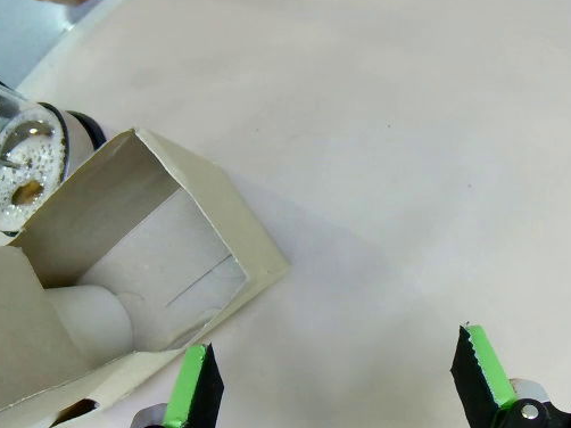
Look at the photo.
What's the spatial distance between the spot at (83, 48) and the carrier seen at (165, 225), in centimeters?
I'd say 18 cm.
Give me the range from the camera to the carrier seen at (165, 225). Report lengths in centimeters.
Its depth is about 27 cm.
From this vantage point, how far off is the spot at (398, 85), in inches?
I'd say 10 in.
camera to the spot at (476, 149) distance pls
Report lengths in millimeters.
Looks like 229 mm.
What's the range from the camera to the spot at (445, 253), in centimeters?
That's 23 cm.
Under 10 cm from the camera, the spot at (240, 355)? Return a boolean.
false
